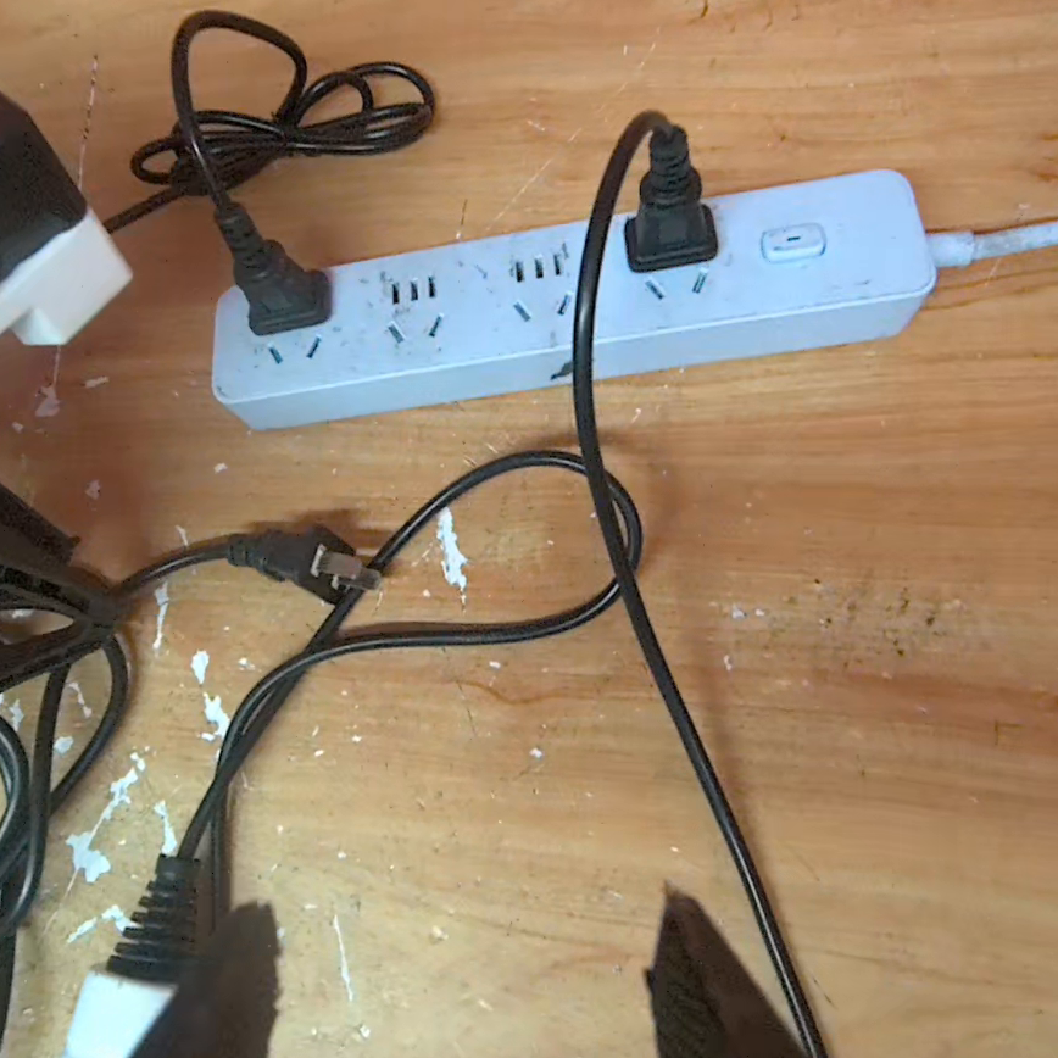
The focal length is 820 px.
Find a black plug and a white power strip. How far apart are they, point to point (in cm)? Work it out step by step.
Black plug: at (674, 230), depth: about 24.9 cm
White power strip: at (455, 322), depth: about 27.0 cm
Offset in the image plane: about 7.0 cm
Depth offset = 27.0 - 24.9 = 2.1 cm
Straight-line distance = sqrt(offset in the image plane^2 + depth offset^2) = sqrt(7.0^2 + 2.1^2) = 7.3 cm
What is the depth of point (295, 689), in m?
0.263
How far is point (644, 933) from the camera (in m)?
0.221
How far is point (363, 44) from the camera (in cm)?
35.9
